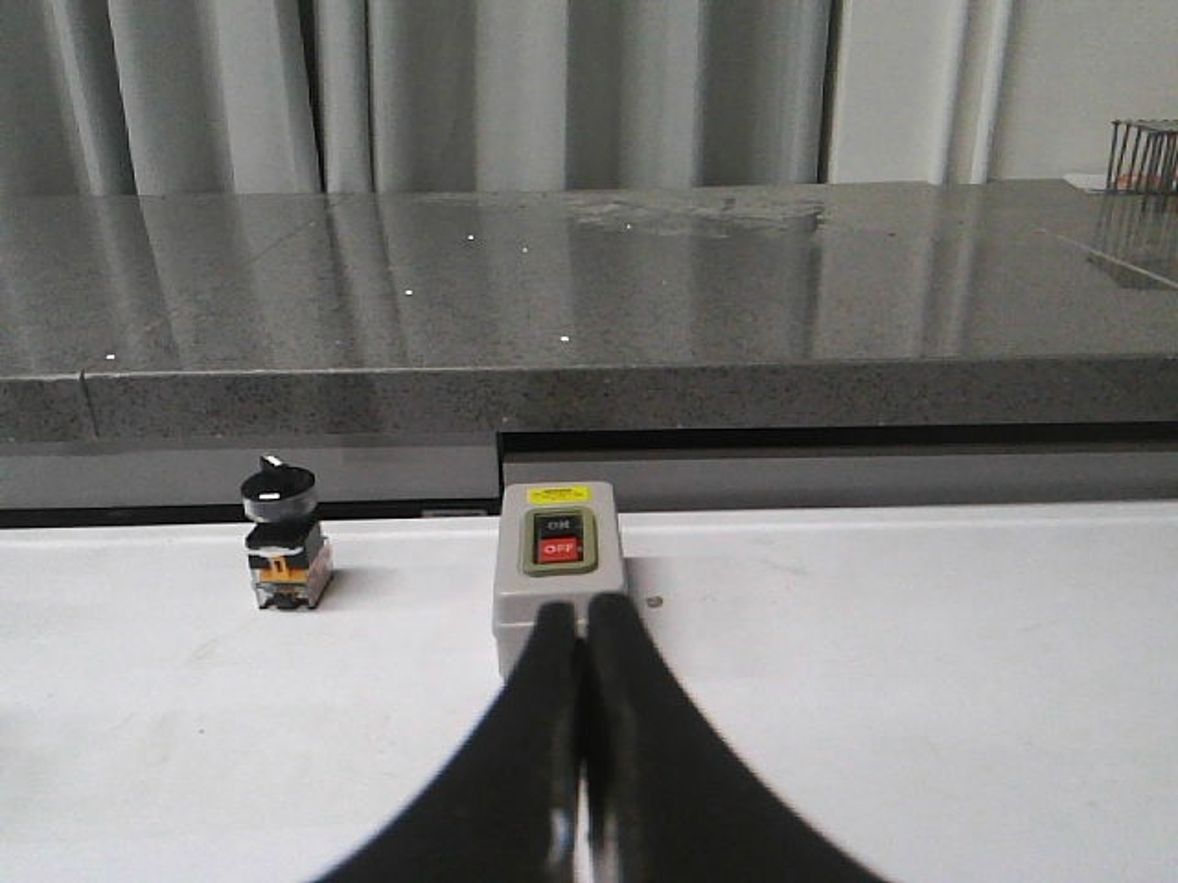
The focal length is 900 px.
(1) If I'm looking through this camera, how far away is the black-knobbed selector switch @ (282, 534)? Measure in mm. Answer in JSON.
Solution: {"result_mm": 437}
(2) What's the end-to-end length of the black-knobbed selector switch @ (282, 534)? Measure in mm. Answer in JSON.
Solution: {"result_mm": 77}
